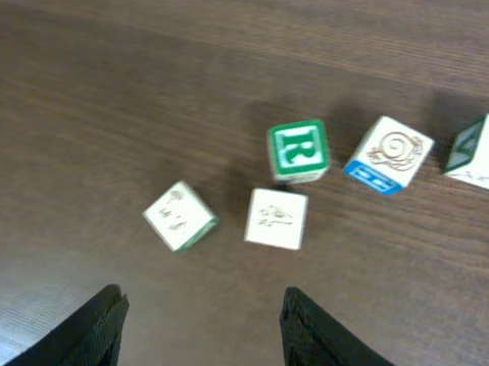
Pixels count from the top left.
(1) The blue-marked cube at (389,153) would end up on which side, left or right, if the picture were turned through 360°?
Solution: Right.
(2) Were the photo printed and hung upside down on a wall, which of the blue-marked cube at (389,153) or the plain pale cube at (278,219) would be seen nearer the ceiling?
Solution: The plain pale cube.
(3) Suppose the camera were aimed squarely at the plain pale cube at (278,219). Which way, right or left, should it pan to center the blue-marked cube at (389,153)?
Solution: Right.
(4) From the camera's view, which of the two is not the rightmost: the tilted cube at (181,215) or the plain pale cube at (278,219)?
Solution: The tilted cube.
